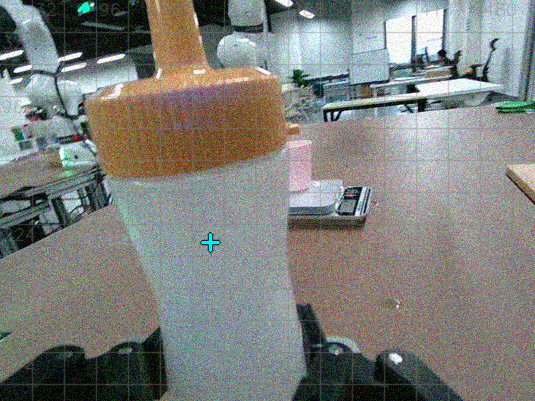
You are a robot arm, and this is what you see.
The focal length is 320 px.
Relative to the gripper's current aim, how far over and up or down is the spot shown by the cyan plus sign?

0.004 m left and 0.059 m up

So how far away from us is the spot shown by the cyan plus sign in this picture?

0.079 m

